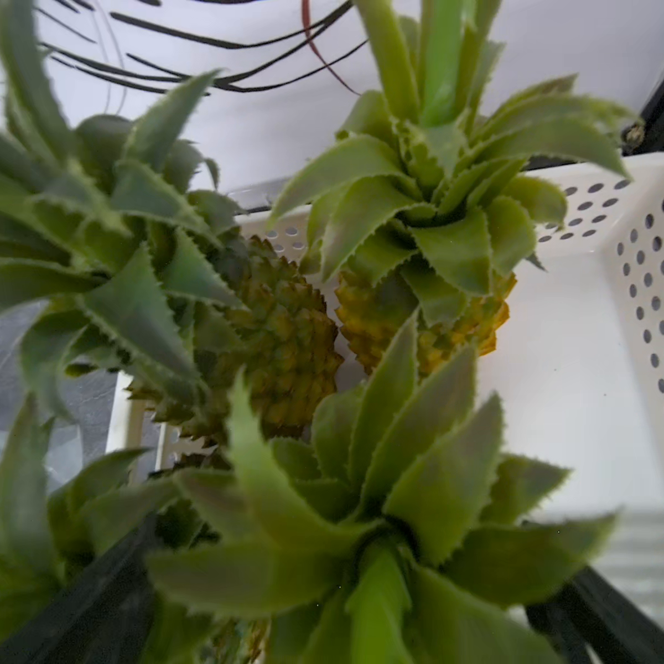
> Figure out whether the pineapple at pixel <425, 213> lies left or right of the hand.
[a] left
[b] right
b
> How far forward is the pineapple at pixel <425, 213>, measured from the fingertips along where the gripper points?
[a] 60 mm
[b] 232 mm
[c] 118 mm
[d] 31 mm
a
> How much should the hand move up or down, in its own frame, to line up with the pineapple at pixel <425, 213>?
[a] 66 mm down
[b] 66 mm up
b
